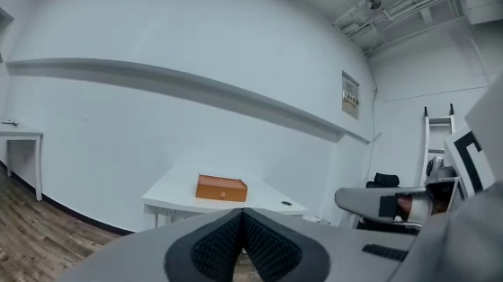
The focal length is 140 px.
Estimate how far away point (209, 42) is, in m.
0.961
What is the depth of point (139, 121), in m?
0.964
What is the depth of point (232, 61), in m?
1.022
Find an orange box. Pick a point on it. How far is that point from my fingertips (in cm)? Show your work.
Where the fingertips would meet: at (250, 205), depth ≈ 11.0 cm
Orange box: at (221, 188), depth ≈ 61.1 cm
Forward = object depth − fingertip depth = 61.1 − 11.0 = 50.1 cm
Right of the fingertips ≈ -9.9 cm
Down from the fingertips ≈ 15.7 cm
Straight-line distance = √(forward² + right² + down²) = √(50.1² + (-9.9)² + 15.7²) = 53.4 cm
